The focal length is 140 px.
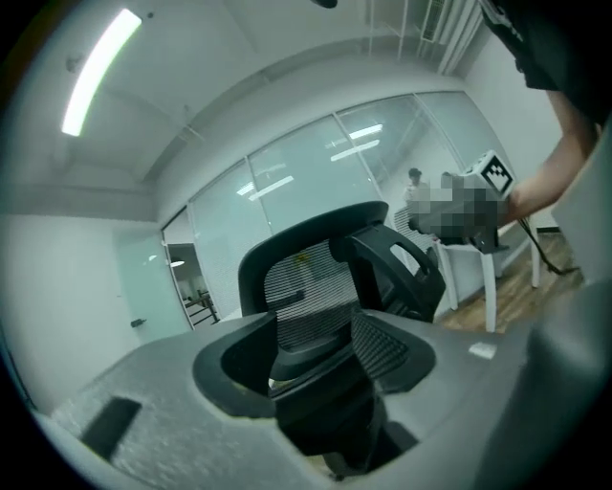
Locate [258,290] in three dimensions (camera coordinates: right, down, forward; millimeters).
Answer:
(-57, 54, 156)

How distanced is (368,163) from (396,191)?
36.5cm

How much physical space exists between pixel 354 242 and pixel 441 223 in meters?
0.158

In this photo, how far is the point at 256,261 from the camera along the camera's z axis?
0.466 ft

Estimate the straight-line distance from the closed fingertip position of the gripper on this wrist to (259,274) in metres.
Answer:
0.074

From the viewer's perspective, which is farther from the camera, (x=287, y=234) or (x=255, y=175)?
(x=255, y=175)

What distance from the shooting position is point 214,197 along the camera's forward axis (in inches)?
60.30

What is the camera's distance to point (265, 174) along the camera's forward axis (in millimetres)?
1386

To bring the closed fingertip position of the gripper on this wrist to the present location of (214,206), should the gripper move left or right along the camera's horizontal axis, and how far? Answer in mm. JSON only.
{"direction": "left", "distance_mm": 1138}

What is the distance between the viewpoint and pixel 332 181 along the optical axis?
1.249 m

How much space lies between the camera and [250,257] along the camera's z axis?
140 millimetres

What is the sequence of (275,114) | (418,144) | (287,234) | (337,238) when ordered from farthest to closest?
(275,114) > (418,144) > (337,238) > (287,234)

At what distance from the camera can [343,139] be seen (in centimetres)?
120.8

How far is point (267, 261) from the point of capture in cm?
14.4

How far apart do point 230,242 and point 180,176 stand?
59.81 inches

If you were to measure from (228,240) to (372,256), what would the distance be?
166.8 centimetres

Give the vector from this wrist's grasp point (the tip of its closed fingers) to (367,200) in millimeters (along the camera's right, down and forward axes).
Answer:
(511, -434, 1079)

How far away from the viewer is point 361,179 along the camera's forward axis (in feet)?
3.910

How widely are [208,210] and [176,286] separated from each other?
137.0cm

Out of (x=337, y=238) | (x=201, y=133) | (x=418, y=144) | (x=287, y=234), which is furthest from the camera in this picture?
(x=201, y=133)

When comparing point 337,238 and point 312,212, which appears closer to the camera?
point 337,238

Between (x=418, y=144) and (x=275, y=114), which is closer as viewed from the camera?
(x=418, y=144)

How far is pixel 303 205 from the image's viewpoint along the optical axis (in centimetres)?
131.3

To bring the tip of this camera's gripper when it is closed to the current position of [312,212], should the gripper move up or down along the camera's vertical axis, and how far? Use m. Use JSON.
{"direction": "up", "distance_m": 0.335}

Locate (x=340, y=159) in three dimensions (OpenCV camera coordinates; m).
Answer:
(0.302, -0.791, 1.223)

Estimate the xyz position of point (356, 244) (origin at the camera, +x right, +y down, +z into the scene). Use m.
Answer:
(0.050, 0.001, 0.148)

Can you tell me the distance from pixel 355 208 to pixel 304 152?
1435mm
